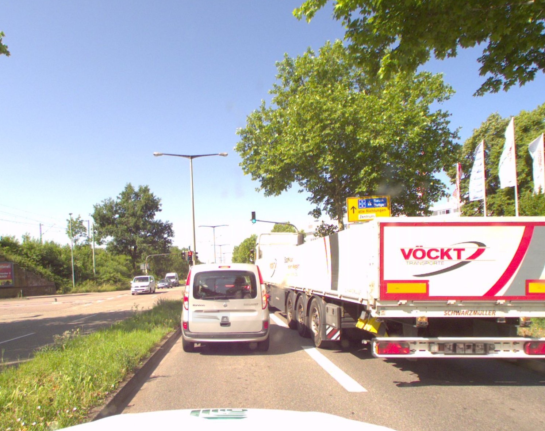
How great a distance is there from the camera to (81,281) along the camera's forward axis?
143ft

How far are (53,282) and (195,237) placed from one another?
1049 inches

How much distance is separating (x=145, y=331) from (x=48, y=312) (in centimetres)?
1520

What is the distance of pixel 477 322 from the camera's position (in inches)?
225

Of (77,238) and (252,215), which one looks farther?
(77,238)

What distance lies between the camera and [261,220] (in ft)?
86.4

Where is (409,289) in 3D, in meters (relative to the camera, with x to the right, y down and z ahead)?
(1.66, 0.93, 4.65)

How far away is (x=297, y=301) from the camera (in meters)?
9.24

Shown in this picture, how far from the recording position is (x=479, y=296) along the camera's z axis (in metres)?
4.78

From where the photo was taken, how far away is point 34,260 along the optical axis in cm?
4048

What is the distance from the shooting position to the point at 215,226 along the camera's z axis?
61.1 meters

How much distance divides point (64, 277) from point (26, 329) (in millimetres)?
36682

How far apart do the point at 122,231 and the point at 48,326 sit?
5913cm

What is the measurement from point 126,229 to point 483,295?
69766 millimetres

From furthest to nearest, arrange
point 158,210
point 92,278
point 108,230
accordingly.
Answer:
point 158,210
point 108,230
point 92,278

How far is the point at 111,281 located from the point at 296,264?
4530 centimetres

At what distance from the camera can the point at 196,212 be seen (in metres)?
25.6

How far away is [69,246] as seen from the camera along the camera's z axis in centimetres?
4729

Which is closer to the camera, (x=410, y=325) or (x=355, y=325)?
(x=355, y=325)

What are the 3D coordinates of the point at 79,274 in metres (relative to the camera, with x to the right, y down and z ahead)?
(-26.18, 7.59, 44.06)

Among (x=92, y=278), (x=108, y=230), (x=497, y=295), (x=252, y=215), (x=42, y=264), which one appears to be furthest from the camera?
(x=108, y=230)

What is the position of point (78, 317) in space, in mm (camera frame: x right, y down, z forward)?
(-8660, 4389, 14233)

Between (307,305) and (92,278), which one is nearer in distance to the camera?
(307,305)
